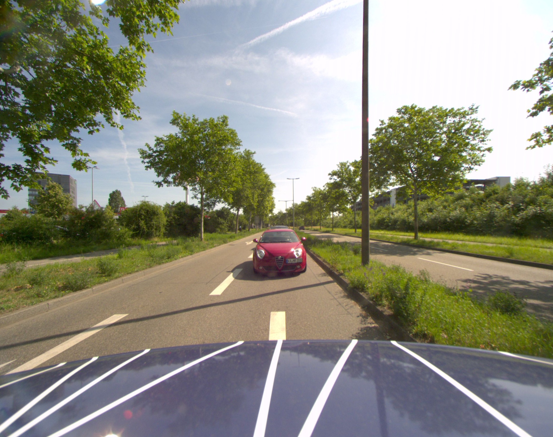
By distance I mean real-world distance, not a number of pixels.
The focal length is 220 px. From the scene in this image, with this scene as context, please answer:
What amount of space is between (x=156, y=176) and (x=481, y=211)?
3220 cm

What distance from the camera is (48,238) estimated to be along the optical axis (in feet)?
43.7

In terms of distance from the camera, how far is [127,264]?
334 inches

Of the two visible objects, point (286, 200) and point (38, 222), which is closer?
point (38, 222)

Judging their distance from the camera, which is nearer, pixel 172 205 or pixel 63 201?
pixel 63 201

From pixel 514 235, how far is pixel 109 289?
29896 mm

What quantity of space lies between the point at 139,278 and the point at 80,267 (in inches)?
142

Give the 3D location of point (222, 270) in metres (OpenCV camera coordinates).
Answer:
(-2.11, 2.02, 8.56)

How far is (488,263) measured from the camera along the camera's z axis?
953 centimetres

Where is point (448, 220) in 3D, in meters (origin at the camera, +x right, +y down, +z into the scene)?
(23.30, 0.32, 29.59)

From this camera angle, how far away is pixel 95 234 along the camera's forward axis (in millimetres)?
16925

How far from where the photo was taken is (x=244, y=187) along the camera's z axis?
29042mm

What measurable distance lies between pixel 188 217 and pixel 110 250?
1514cm

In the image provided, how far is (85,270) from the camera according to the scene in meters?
7.90

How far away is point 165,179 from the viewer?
17.3m

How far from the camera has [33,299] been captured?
15.4 ft

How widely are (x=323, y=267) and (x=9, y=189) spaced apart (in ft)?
32.0

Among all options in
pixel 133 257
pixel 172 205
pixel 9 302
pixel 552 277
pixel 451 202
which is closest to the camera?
pixel 9 302

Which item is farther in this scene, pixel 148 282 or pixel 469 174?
pixel 469 174

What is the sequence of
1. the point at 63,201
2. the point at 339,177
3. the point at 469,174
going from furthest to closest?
the point at 339,177 → the point at 63,201 → the point at 469,174

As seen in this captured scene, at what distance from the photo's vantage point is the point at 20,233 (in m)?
12.3

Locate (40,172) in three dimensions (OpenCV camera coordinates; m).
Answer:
(-6.61, -1.26, 6.38)

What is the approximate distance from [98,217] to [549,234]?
115ft
